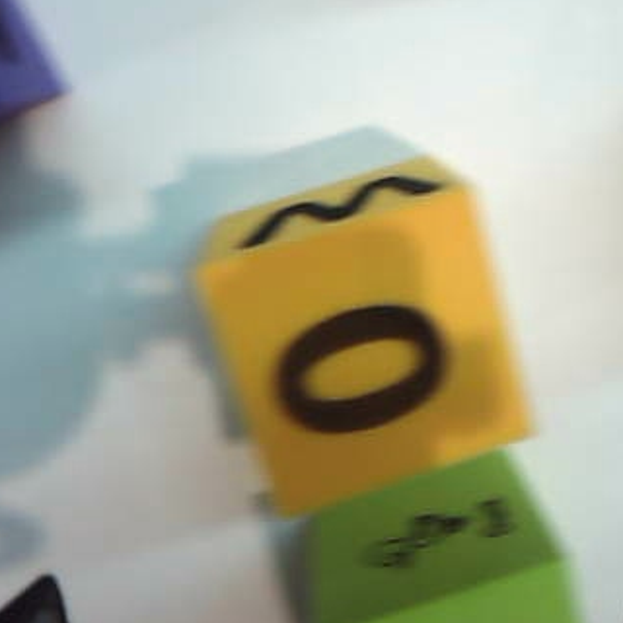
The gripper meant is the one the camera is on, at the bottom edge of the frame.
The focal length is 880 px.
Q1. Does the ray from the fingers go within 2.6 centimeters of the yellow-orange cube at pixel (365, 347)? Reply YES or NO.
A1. YES.

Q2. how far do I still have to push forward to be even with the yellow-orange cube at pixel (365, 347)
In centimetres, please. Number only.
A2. 6.5

